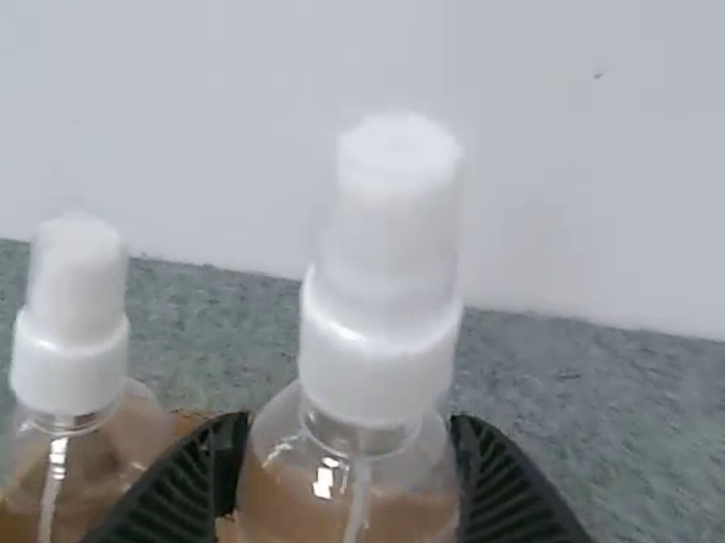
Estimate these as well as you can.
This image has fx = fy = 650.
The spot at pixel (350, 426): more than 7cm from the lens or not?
Yes
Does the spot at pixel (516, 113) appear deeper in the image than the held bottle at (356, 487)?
Yes
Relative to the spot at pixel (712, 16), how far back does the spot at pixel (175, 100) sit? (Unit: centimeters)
5.1cm
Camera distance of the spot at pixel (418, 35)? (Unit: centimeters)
31.3cm
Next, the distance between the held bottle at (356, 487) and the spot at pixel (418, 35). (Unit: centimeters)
25.2cm
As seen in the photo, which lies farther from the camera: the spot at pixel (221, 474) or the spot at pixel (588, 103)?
The spot at pixel (588, 103)
